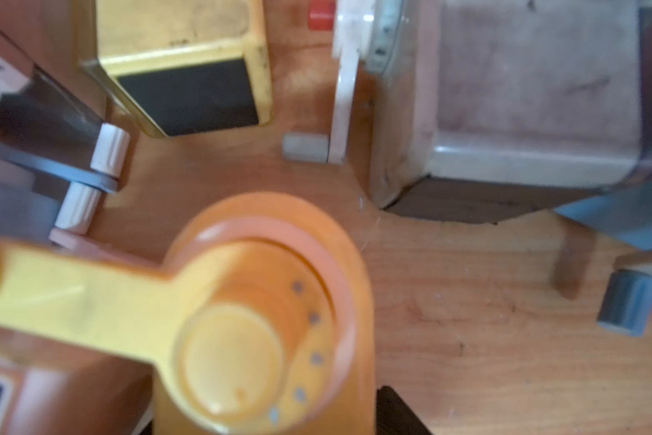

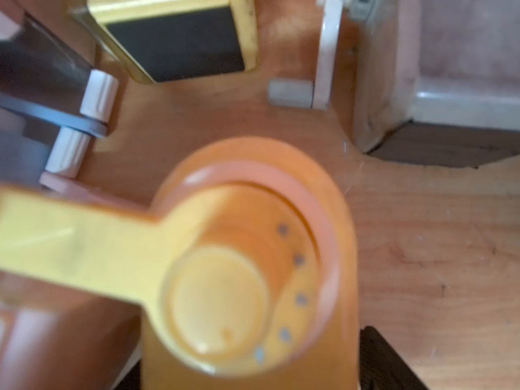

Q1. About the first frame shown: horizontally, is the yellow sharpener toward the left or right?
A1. left

